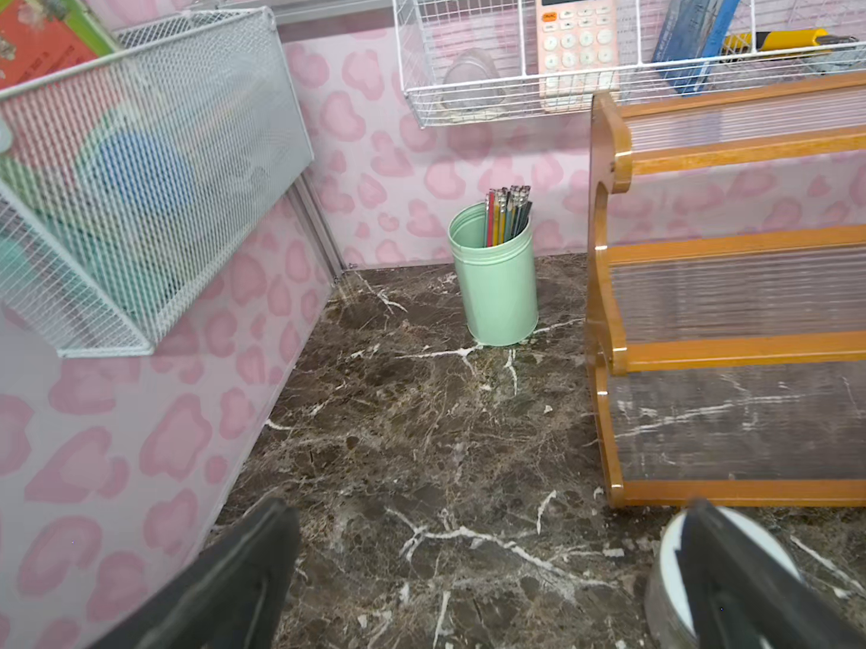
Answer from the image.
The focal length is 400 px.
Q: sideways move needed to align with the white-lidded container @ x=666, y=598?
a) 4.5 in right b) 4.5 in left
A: a
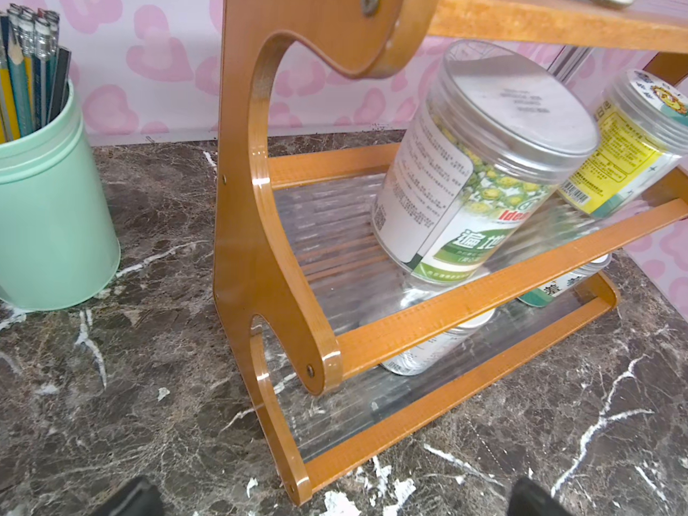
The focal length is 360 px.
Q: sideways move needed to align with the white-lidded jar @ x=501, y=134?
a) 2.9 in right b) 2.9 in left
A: a
